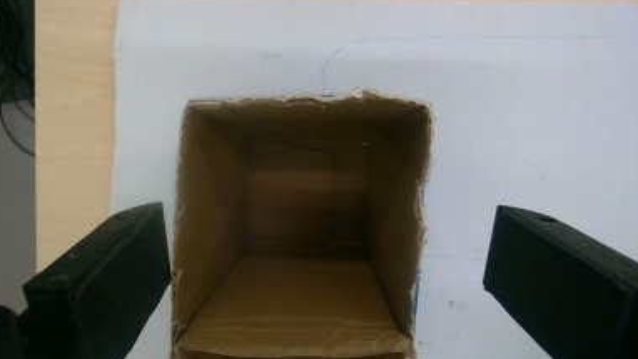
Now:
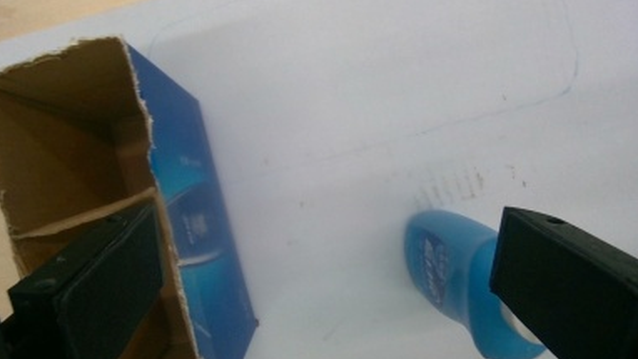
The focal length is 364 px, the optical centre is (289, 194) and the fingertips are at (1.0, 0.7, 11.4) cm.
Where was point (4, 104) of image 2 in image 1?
[202, 133]
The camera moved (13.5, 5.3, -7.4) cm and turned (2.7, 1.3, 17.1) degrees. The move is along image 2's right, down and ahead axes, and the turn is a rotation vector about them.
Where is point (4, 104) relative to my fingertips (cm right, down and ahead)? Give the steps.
In image 1: (202, 133)
Lens distortion: small
Without the rotation = (202, 133) rotated by (-2.7, -1.3, -17.1) degrees = (182, 179)
Parallax in x = 182 - 4 = 178 px
Pixels from centre = 182 - 289 = -107 px
Depth = (focal length · move right - pixels from centre · move ahead) / parallax = (364 · 13.5 - (-107) · (-7.4)) / 178 = (4914 - 791.8) / 178 = 4122.2 / 178 = 23.2 cm
Right of the camera ≈ -18.4 cm
Down from the camera ≈ -5.8 cm
From the fingertips = (right, down, depth) - fingertips = (-18.4, -5.8, 23.2) - (1.0, 0.7, 11.4) = (-19.4, -6.5, 11.8) cm
Between the fingers? no
